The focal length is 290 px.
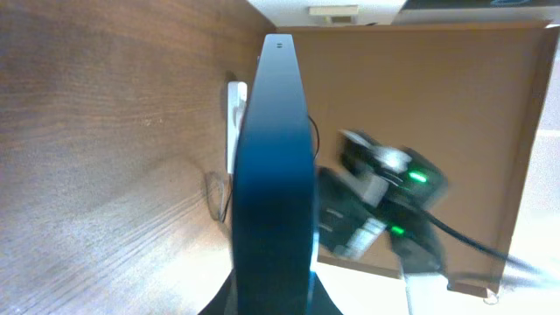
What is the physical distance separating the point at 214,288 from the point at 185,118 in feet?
1.41

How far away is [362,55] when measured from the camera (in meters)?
0.91

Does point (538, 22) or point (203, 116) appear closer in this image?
point (203, 116)

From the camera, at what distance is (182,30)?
0.43 meters

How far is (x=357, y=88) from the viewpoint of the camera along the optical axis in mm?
929

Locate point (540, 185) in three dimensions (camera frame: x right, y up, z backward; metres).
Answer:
(2.073, -0.216, -2.244)

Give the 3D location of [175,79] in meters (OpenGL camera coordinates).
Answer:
(-0.159, 0.119, -0.427)

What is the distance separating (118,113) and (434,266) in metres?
0.43

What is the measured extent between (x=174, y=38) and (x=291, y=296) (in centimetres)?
43.5

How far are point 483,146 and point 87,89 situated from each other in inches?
39.26

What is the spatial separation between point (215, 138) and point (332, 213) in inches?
13.34

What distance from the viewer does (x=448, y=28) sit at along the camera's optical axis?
32.94 inches

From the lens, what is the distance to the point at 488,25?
2.647 feet

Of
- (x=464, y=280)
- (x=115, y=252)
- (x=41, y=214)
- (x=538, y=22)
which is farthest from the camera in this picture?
(x=464, y=280)

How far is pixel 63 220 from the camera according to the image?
270 mm

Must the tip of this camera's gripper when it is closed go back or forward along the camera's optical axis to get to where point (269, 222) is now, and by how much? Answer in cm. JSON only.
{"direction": "back", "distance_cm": 3.6}

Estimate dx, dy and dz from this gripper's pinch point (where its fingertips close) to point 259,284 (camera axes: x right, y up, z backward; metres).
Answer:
(-0.004, 0.005, 0.031)

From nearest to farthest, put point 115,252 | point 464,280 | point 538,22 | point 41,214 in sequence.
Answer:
point 41,214, point 115,252, point 538,22, point 464,280

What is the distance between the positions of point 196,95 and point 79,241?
0.930 ft

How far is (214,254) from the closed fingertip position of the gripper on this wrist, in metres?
0.58

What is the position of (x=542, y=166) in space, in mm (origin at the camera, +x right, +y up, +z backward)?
(2061, -68, -2209)

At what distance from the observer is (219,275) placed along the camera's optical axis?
0.231 feet

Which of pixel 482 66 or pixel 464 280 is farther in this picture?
pixel 464 280

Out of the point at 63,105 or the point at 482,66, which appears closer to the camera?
the point at 63,105

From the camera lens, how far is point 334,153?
3.242 ft

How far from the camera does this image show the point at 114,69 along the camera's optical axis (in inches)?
12.35

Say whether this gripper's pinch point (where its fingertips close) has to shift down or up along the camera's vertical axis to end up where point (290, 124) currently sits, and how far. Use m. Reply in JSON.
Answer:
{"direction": "up", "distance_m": 0.042}
